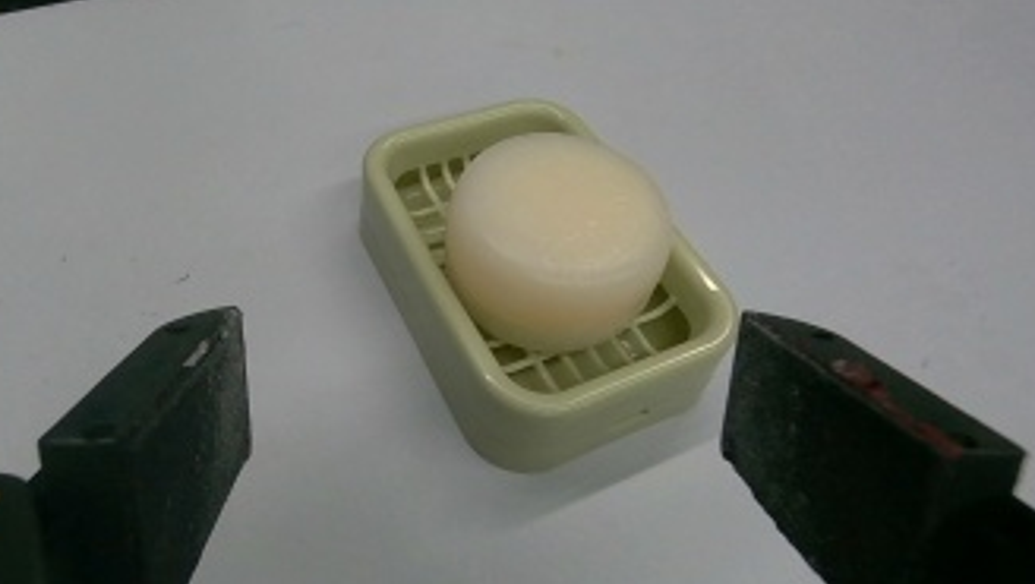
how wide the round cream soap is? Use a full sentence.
The true width of the round cream soap is 6.4 cm.
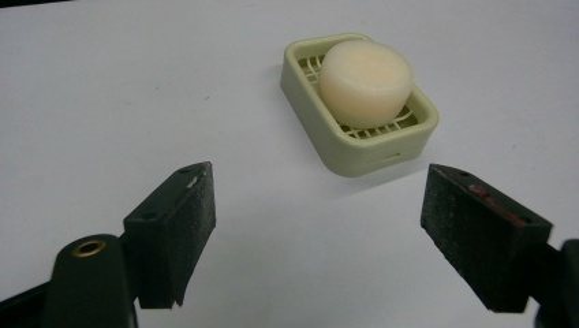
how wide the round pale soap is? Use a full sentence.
The true width of the round pale soap is 6.2 cm.
